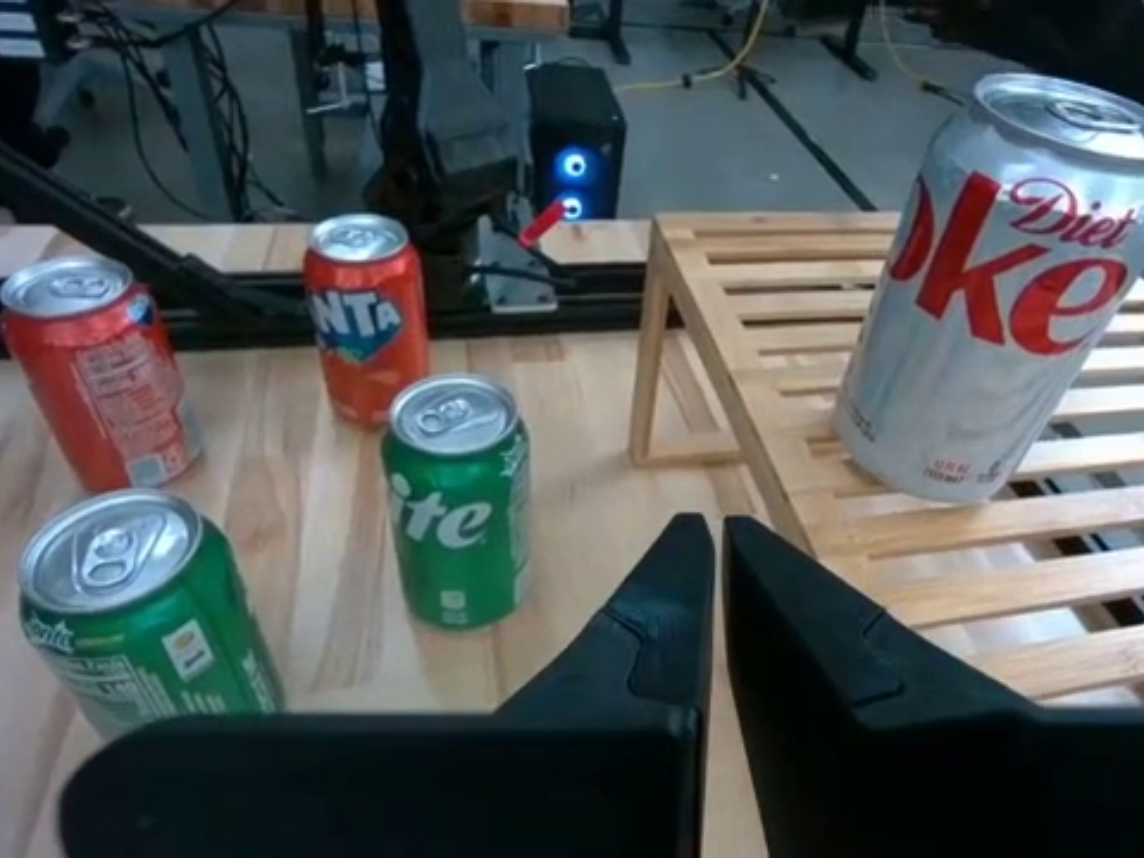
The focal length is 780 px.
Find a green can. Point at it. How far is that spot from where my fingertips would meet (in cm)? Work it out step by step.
Where the fingertips would meet: pixel (732, 554), depth ≈ 10.9 cm
Green can: pixel (458, 439), depth ≈ 32.5 cm
Forward = object depth - fingertip depth = 32.5 - 10.9 = 21.6 cm
Right of the fingertips ≈ -9.4 cm
Down from the fingertips ≈ -1.1 cm
Distance = sqrt(forward^2 + right^2 + down^2) = sqrt(21.6^2 + (-9.4)^2 + (-1.1)^2) = 23.6 cm
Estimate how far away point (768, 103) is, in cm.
359.9
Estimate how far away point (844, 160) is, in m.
3.190
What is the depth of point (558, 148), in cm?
190.0
